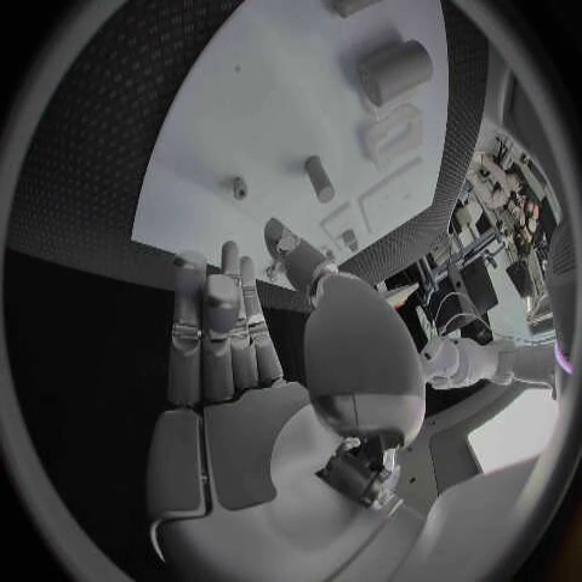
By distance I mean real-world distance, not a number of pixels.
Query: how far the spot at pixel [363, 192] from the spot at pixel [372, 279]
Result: 46.0 cm.
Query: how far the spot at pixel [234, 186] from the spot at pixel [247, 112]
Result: 5.7 cm.
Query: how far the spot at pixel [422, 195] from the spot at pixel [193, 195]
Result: 37.6 cm.
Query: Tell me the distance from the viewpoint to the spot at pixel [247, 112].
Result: 9.6 cm.
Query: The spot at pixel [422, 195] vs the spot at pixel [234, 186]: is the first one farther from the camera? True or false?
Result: True.
